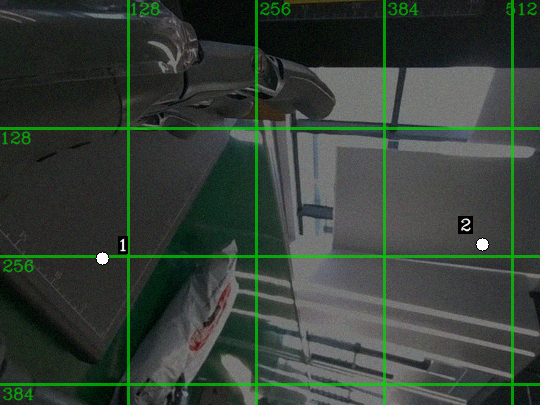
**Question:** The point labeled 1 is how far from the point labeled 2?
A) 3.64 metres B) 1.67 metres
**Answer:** A

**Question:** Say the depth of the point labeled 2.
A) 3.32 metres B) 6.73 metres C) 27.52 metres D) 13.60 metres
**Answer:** A

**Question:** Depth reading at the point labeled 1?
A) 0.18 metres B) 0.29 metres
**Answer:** B

